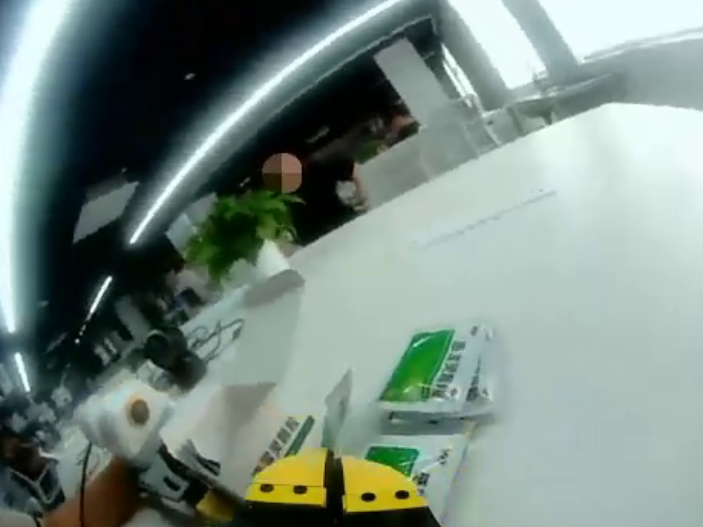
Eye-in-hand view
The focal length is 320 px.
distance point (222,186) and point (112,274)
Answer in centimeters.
About 230.9 cm.
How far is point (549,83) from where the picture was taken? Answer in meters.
1.923 m, roughly.
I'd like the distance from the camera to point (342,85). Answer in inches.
Its depth is about 168.3 in.
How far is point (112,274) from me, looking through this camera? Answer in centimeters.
The camera is 416.3 cm from point (112,274).
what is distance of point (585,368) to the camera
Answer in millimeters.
147 mm from the camera.
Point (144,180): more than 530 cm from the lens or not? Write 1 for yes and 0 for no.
0
